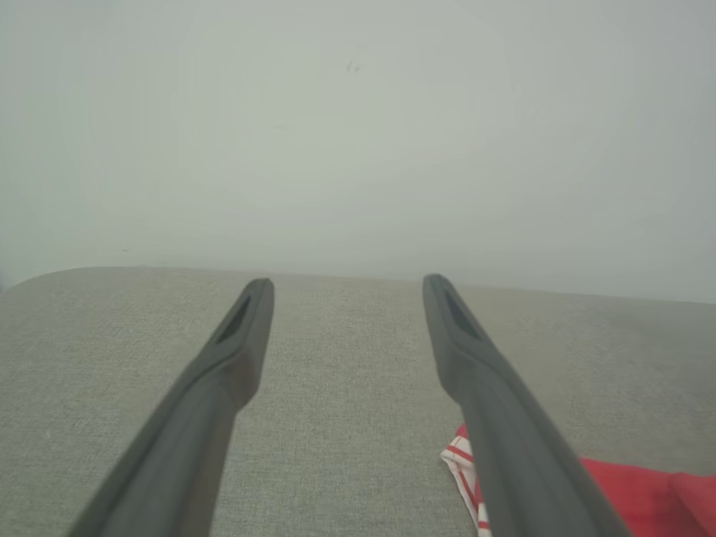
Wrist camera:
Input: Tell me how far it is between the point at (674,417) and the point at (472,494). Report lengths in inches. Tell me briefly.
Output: Straight line: 8.2 inches.
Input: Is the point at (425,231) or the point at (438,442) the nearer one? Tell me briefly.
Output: The point at (438,442) is closer.
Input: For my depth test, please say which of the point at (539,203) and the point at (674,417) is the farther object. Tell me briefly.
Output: The point at (539,203) is further away.
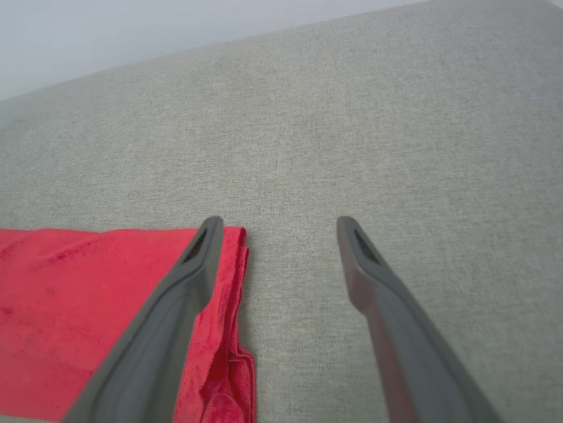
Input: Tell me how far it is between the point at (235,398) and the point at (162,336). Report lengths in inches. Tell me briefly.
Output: Straight line: 5.4 inches.
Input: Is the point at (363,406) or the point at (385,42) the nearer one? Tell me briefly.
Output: The point at (363,406) is closer.
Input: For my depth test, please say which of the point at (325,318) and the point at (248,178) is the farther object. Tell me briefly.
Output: The point at (248,178) is further away.
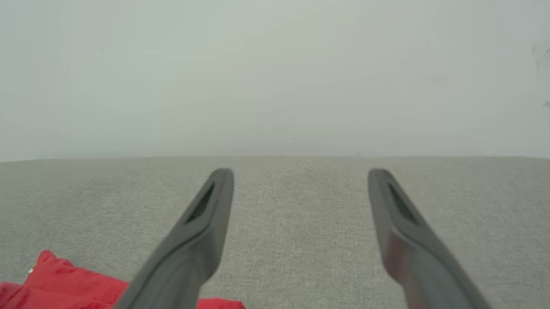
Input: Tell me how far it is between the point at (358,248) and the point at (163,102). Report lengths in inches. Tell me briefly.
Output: Straight line: 21.8 inches.
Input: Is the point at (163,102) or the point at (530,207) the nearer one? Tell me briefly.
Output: The point at (530,207) is closer.
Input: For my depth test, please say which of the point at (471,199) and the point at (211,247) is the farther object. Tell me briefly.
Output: The point at (471,199) is further away.
